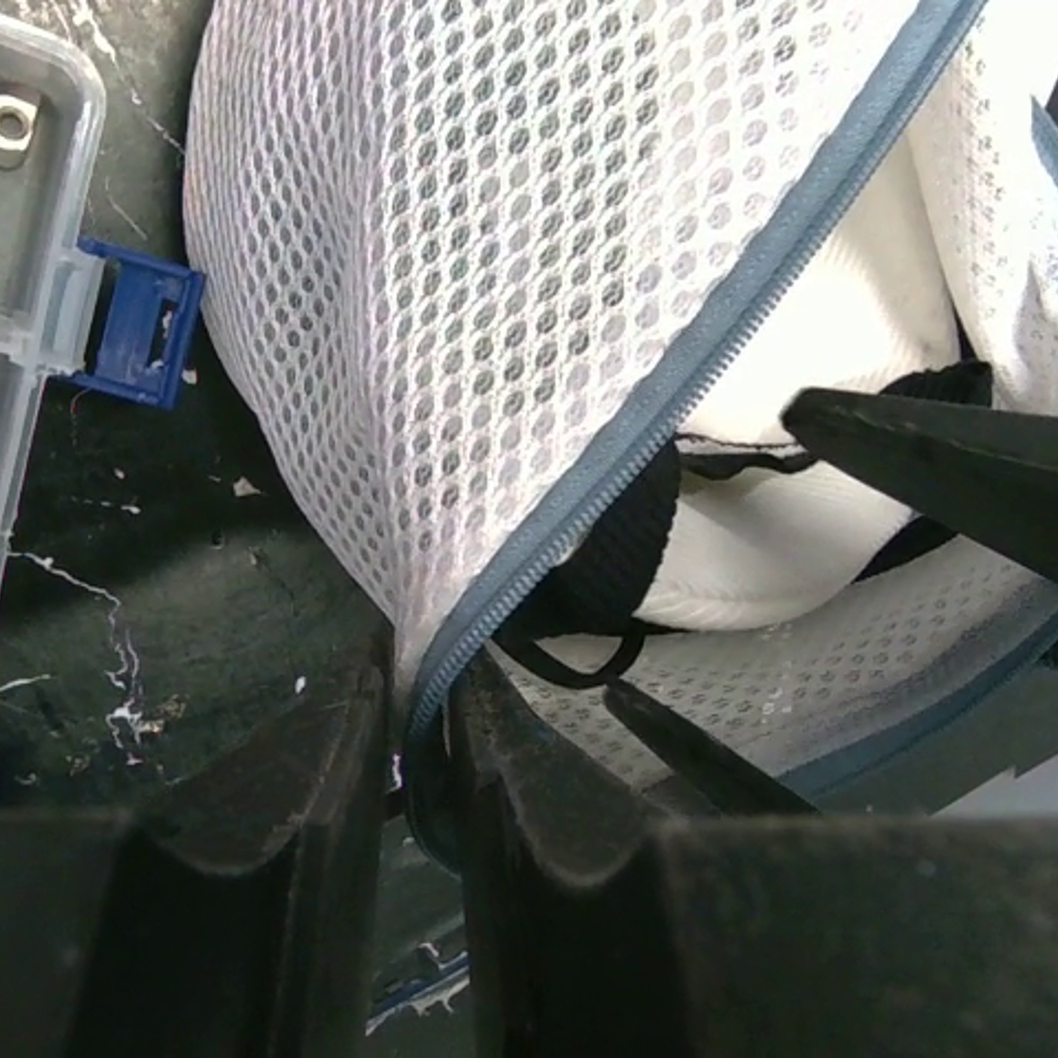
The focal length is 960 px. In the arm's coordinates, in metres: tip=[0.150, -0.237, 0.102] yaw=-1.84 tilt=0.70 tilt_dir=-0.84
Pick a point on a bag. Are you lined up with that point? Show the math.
Bag: at (527, 197)
Going straight down, the gripper lands at: (266, 513)
Error right in the picture ≈ 0.005 m
Error up in the picture ≈ 0.067 m
Picture right, in the arm's axes = (cos(yaw), sin(yaw)) = (cos(-1.84), sin(-1.84)) = (-0.266, -0.964)
Picture up, in the arm's axes = (-sin(yaw), cos(yaw)) = (0.964, -0.266)
Move = error right × picture right + error up × picture up = 0.005 × (-0.266, -0.964) + 0.067 × (0.964, -0.266) = (0.063, -0.023) m
Goal = tip + move = (0.150, -0.237) + (0.063, -0.023) = (0.213, -0.260) m
Distance to move = √(0.063² + (-0.023)²) = 0.067 m
Lined up (within 0.02 m)? 0.067 ≥ 0.02, so no
